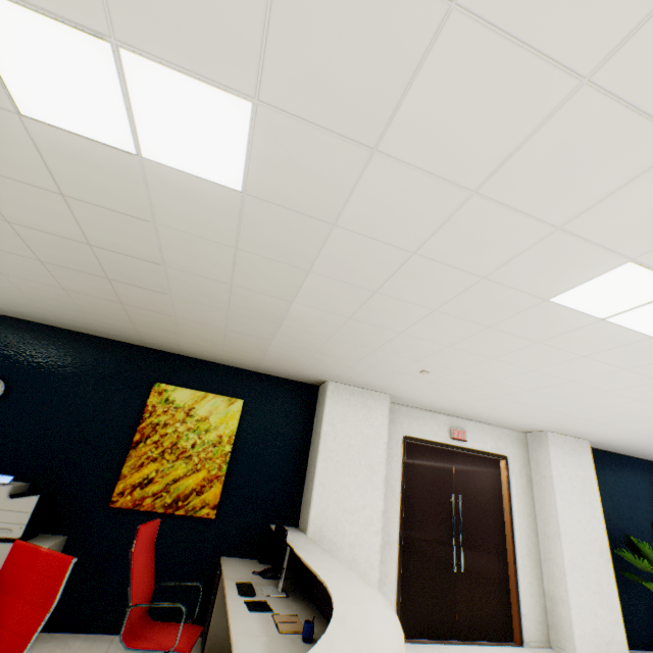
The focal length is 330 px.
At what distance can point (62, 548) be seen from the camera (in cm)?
345

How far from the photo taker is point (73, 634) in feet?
10.7

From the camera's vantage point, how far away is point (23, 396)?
3.82m

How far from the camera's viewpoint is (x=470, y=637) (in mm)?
4516

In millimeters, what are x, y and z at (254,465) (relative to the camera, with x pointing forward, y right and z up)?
(4340, -956, -1851)

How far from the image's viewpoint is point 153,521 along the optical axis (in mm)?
2938

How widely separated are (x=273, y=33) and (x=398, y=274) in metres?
1.40

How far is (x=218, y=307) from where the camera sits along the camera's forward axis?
117 inches

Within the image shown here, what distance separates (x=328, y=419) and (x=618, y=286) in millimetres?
3418

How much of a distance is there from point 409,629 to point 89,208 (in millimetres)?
5835

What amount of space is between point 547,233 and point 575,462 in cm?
577

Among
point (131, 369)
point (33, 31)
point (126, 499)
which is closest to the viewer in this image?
point (33, 31)

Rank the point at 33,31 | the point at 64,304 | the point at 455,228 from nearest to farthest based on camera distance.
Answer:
the point at 33,31 → the point at 455,228 → the point at 64,304

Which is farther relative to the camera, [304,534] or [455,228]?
[304,534]

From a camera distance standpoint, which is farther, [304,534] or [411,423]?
[411,423]

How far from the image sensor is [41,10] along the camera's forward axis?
1084 mm

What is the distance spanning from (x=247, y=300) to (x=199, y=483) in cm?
266

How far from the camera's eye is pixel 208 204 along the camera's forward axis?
5.89 ft

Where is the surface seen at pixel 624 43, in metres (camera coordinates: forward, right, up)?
(0.95, 0.87, 0.83)

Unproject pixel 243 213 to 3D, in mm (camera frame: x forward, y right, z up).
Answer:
(1823, -464, 630)

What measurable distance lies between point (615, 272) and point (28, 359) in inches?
225

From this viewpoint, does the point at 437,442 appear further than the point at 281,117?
Yes

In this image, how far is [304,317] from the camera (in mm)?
2920
